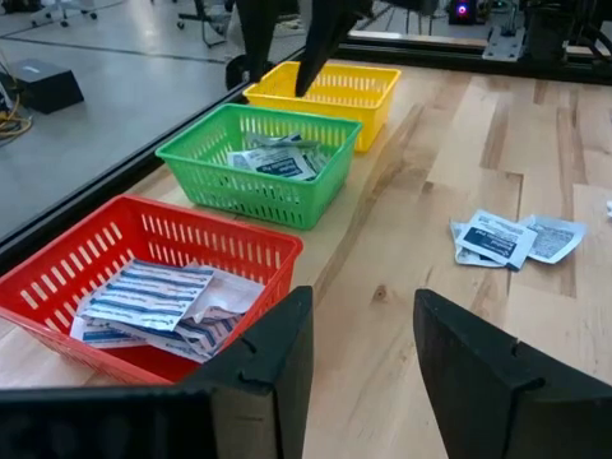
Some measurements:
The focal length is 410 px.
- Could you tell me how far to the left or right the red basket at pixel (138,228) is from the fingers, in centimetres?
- left by 15.3 centimeters
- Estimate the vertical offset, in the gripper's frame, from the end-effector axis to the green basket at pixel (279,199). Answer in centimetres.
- down by 3.2 centimeters
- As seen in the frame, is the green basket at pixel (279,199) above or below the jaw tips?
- above
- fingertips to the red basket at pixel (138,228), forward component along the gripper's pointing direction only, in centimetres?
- 19.1 centimeters
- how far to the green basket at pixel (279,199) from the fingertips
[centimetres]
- 23.0 centimeters
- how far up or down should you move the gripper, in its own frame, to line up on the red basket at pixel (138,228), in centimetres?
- down by 4.6 centimeters
